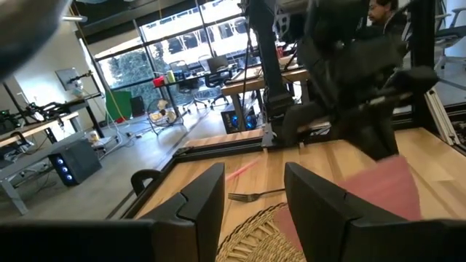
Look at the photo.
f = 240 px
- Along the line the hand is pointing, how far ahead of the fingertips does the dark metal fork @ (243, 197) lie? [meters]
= 0.352
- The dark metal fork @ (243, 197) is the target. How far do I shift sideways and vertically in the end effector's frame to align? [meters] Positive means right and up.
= 0.009, -0.260
